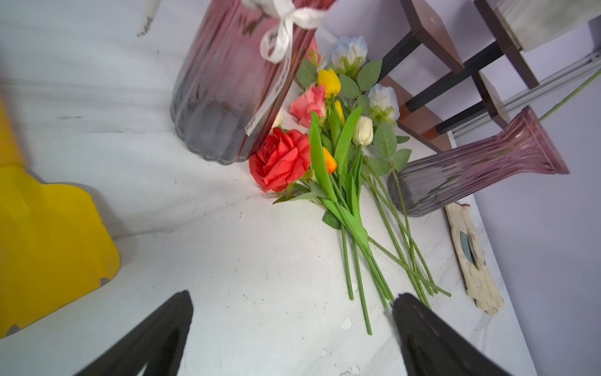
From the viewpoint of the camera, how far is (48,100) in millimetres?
180

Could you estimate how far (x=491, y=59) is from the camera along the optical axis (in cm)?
44.9

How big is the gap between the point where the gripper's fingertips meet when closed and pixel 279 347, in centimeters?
15.7

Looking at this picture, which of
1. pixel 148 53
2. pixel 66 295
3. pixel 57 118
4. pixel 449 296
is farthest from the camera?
pixel 449 296

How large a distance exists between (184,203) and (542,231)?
86.5 cm

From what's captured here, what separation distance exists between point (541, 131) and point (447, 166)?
0.108 meters

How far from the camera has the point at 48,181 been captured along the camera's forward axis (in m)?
0.162

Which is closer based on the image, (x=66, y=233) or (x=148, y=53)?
(x=66, y=233)

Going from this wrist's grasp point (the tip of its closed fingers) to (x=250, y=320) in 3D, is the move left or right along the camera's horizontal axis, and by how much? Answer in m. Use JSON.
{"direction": "left", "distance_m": 0.044}

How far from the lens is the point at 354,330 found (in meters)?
0.268

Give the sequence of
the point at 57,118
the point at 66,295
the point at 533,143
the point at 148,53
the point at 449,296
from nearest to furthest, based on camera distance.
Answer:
1. the point at 66,295
2. the point at 57,118
3. the point at 148,53
4. the point at 533,143
5. the point at 449,296

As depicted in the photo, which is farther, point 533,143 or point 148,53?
point 533,143

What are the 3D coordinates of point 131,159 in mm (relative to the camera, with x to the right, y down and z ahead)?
(-154, -23, 198)

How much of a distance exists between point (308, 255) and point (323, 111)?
20.3cm

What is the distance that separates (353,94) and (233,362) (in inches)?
16.78

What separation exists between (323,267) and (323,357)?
0.293ft

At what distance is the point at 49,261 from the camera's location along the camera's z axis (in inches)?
5.53

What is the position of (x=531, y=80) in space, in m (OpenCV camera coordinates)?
(0.474, -0.196, 0.421)

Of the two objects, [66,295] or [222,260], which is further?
[222,260]

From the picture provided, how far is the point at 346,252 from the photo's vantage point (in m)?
0.298

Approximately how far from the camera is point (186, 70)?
0.584 ft

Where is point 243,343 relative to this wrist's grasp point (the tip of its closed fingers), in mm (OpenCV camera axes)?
(-49, 87, 102)

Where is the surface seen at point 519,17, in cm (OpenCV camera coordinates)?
(39.4, -27.7, 37.0)

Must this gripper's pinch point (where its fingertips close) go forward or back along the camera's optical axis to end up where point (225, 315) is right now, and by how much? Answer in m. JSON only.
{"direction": "forward", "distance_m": 0.101}

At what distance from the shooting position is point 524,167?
0.288m

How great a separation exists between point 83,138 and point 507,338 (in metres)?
0.836

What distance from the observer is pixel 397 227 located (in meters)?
0.401
